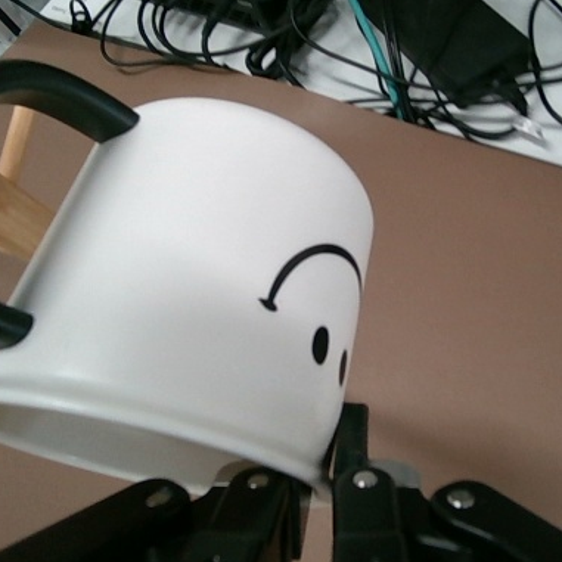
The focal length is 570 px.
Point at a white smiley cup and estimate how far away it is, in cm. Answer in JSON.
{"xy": [171, 340], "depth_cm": 10.9}
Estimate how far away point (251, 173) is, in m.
0.136
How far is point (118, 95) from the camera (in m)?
0.609
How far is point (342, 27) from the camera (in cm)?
60.8
